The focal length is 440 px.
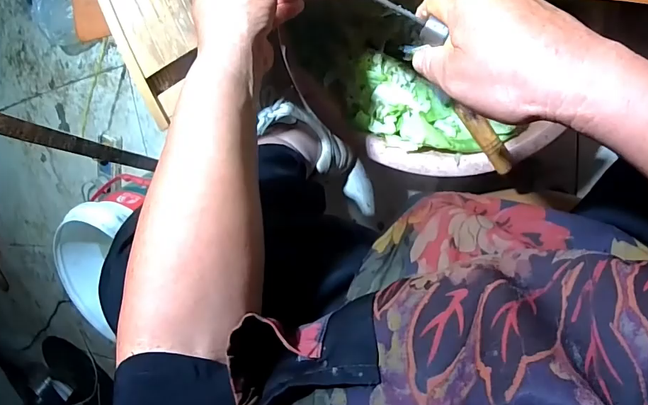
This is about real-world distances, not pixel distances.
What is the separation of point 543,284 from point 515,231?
0.355 feet

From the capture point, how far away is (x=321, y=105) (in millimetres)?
528

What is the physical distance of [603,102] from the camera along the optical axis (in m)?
0.165

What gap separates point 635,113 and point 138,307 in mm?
272

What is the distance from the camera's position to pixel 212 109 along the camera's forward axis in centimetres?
26.9

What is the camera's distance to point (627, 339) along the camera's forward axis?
5.04 inches

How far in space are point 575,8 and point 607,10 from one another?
3.9 centimetres

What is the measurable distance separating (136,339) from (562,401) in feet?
0.681

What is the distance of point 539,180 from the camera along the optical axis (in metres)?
0.643

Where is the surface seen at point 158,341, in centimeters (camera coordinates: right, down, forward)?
(-9.3, 7.4, 21.8)

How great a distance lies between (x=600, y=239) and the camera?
0.237 metres

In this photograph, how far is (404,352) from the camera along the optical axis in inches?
6.83

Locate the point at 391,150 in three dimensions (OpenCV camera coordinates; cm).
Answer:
(8.0, -6.3, 51.9)

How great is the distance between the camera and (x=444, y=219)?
282mm

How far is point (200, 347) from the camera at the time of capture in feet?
0.755

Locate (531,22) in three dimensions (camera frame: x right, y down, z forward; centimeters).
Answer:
(10.0, -9.1, 18.7)
